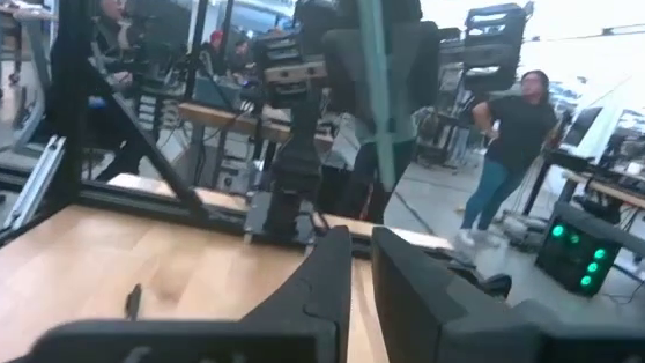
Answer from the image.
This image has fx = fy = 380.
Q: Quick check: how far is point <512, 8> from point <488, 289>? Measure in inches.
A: about 20.9in
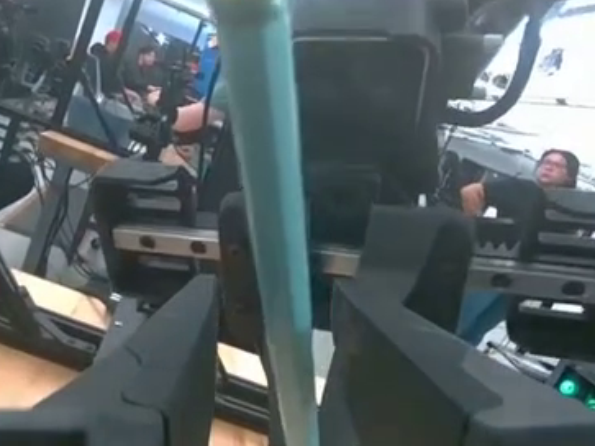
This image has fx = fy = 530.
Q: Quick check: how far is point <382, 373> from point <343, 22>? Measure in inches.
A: about 4.7in
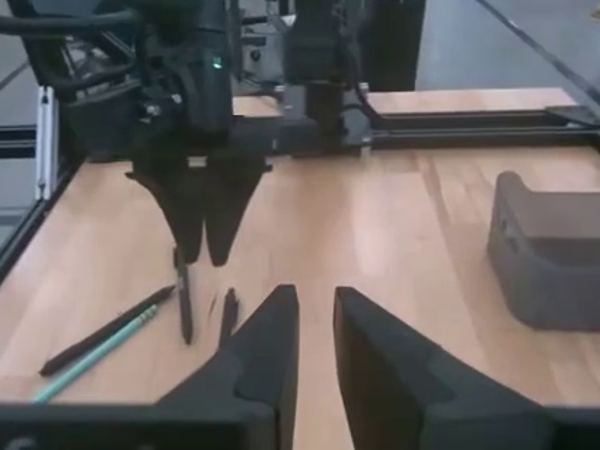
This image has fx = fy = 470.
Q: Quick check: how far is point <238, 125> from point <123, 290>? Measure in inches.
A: about 10.5in
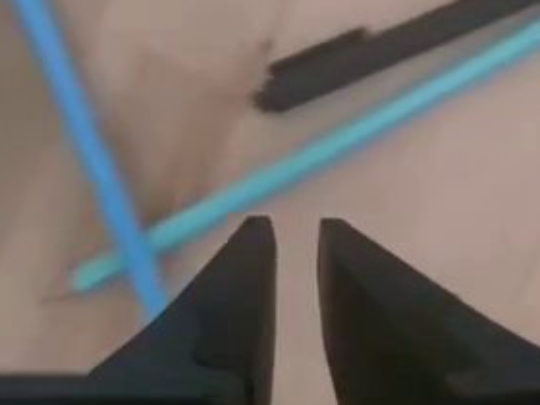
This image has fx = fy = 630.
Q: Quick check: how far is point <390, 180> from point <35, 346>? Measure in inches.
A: about 4.4in
